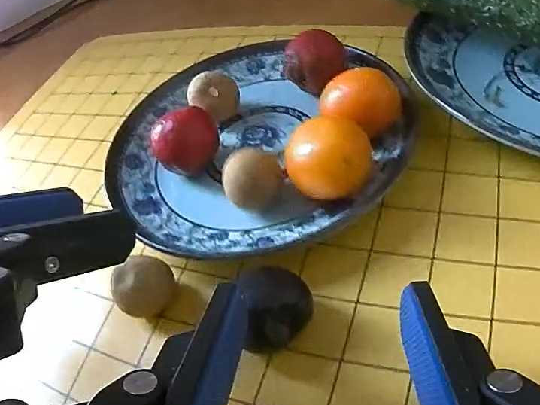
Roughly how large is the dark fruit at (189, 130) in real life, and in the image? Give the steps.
Actual size: about 3.0 cm
Edges: (167, 167), (203, 109)
Apparent size = sqrt((203 - 167)^2 + (167 - 109)^2) = 68 px
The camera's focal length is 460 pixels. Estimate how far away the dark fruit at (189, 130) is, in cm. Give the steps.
Distance = focal length * actual size / apparent size = 460 * 3.0 / 68 = 20.3 cm
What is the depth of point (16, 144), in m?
0.261
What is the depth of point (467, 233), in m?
0.170
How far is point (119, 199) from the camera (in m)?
0.189
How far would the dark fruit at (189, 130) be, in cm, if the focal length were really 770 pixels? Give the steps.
Distance = focal length * actual size / apparent size = 770 * 3.0 / 68 = 34.0 cm
